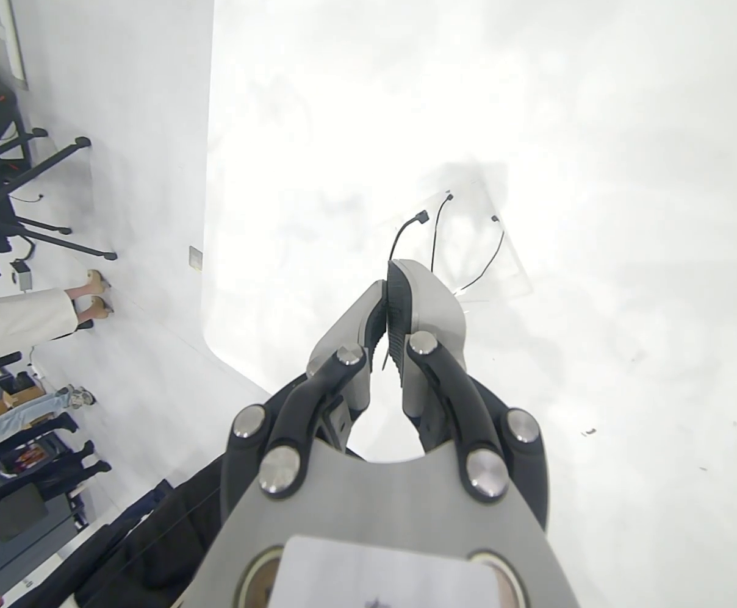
Tell me if the point at (x=562, y=562) is farther away than the point at (x=655, y=105).
Answer:
Yep
Tell me if the point at (x=120, y=401) is farther away than the white table at (x=612, y=128).
Answer:
Yep
Tell me if the point at (x=401, y=201) is farther away than the point at (x=143, y=22).
Answer:
Nope
Is it more than 10 centimetres from the camera to the point at (x=398, y=208)?
Answer:
Yep
Could you work out the distance between the white table at (x=612, y=128) and the point at (x=655, y=105)?
Answer:
Approximately 2.3 centimetres
